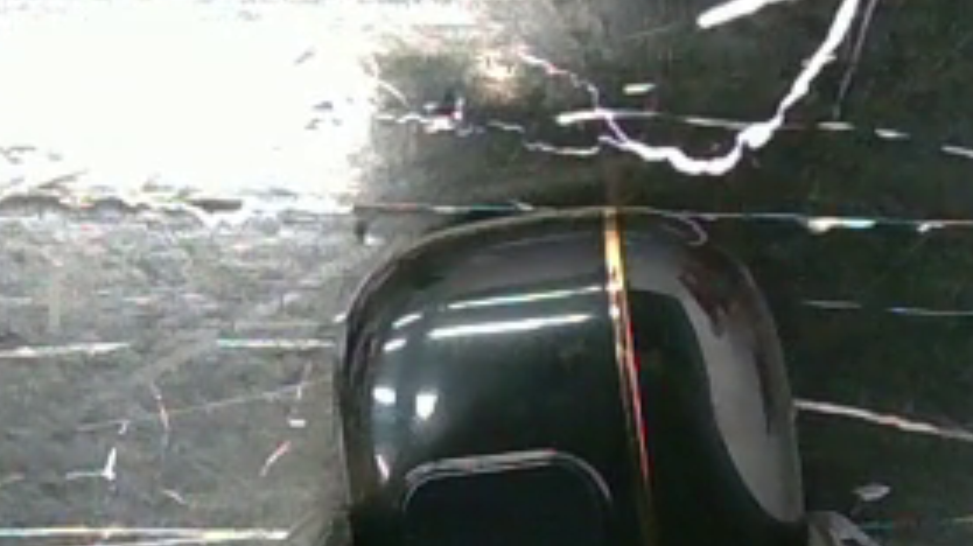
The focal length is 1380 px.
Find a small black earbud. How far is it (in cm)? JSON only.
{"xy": [572, 467], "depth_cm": 12.7}
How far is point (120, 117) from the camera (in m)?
0.142
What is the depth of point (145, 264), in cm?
14.6
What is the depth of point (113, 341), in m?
0.149
